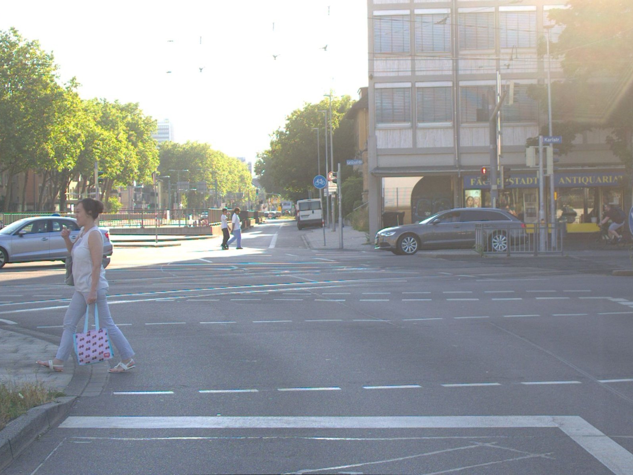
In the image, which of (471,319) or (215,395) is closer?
(215,395)

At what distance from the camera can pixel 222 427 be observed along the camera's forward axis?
9490 millimetres

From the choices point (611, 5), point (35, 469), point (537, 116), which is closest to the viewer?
point (35, 469)

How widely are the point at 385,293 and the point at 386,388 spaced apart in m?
11.9

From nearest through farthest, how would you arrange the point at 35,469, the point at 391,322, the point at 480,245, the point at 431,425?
1. the point at 35,469
2. the point at 431,425
3. the point at 391,322
4. the point at 480,245

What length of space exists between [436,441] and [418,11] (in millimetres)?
50354

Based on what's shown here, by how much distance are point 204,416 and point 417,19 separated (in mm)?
49479

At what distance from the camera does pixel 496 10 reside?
5766cm

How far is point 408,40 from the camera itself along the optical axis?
190ft

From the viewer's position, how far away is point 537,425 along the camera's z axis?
31.3 feet

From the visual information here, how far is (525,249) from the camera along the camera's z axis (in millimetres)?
38998

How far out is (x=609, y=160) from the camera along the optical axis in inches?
2270

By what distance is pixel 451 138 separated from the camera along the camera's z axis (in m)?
58.1

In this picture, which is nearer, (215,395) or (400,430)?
(400,430)

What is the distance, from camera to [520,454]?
332 inches

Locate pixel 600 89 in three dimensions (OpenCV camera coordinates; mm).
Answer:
(11478, -5943, 54944)

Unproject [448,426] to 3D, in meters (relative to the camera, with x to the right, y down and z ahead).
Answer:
(0.91, 1.31, 9.44)

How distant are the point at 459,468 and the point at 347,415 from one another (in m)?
2.06

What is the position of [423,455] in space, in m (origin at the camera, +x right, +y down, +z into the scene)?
(0.66, 1.34, 8.43)

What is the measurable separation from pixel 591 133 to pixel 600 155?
39.4 inches

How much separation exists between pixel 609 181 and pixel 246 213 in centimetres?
1498

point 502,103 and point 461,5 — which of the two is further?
point 461,5

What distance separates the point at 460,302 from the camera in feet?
70.4
